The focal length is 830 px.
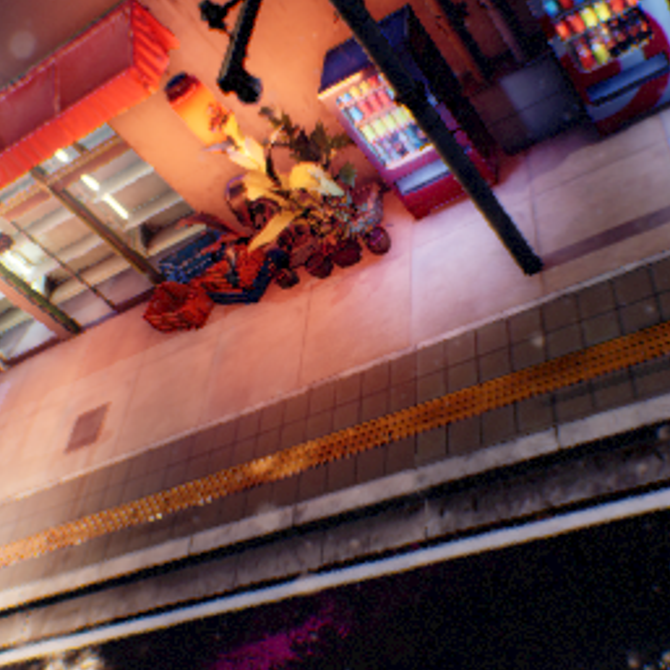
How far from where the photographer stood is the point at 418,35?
8.81 metres

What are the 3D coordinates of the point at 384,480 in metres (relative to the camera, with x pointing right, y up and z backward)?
(0.47, -1.34, -7.88)

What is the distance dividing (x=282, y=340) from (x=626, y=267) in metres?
4.27

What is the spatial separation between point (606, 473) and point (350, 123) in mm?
4576

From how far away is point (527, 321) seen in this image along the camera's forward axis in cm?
799

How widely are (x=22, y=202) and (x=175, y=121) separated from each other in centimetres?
292

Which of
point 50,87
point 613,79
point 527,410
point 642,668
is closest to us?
point 642,668

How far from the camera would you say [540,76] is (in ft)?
29.3

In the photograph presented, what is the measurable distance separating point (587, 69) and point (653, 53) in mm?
632

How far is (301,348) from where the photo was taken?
32.5 ft

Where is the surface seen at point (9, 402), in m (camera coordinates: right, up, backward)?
(-5.34, -1.07, -13.80)

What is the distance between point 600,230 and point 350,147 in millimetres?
3534

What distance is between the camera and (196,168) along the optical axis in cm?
1079

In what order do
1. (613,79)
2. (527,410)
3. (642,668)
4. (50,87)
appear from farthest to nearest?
(50,87) > (613,79) > (527,410) > (642,668)

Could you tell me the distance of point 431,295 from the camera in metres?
9.07

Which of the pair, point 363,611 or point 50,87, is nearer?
point 363,611

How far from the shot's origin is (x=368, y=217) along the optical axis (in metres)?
10.2

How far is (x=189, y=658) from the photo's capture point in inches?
328

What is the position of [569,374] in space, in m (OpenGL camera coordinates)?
(2.06, -0.32, -7.33)

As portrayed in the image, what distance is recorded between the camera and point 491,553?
7000mm

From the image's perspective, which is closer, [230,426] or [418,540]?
[418,540]

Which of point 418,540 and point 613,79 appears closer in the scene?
point 418,540

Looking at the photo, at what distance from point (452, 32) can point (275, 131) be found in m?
2.64
